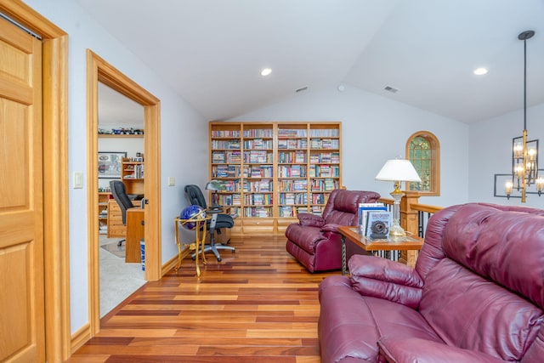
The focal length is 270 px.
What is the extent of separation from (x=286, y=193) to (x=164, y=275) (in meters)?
2.94

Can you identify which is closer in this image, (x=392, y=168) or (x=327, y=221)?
(x=392, y=168)

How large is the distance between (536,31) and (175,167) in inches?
184

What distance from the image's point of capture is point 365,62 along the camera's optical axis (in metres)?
4.59

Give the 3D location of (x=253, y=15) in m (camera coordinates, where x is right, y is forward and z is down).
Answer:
(-0.17, 2.49, -1.53)

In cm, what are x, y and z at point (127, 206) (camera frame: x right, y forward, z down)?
(-226, 419, 38)

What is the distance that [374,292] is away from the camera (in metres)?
1.54

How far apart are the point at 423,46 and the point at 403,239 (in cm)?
295

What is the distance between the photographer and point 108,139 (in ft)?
19.5

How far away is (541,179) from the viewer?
3.41m

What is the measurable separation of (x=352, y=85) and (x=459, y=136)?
259 centimetres

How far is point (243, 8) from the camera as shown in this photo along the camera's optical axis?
2.35m

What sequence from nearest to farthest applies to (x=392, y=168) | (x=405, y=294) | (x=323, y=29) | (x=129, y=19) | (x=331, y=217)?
1. (x=405, y=294)
2. (x=129, y=19)
3. (x=392, y=168)
4. (x=323, y=29)
5. (x=331, y=217)

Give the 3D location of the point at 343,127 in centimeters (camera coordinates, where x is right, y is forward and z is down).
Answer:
(151, 566, -113)

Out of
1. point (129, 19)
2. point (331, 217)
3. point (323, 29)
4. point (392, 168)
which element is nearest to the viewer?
point (129, 19)

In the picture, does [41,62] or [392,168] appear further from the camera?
[392,168]

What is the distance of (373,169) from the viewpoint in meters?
5.68

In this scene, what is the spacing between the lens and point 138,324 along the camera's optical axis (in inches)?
80.9

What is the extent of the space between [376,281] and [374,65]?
4.14m

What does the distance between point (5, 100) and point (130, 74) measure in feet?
4.05

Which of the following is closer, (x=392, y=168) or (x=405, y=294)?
(x=405, y=294)

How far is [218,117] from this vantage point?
5285mm

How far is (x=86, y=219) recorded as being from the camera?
1845 millimetres
